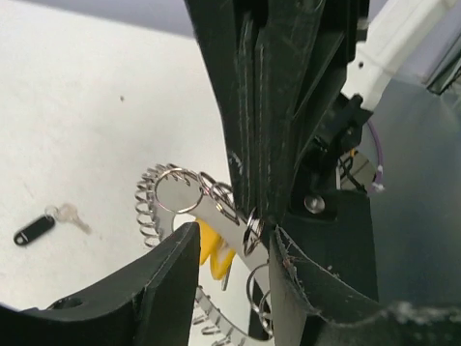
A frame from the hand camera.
Measured from the camera, the small metal key at pixel (68, 212) is four hundred seventy-three millimetres away.
The gripper's remaining advance to be level with the black-tagged key at pixel (42, 224) is one hundred sixty-nine millimetres.
In the left-right direction, the black-tagged key at pixel (42, 224) is displaced from the claw by two hundred forty-two millimetres to the left.
Relative to the jaws, the side-to-side position of the small metal key at pixel (68, 212) is two hundred twenty millimetres to the left.
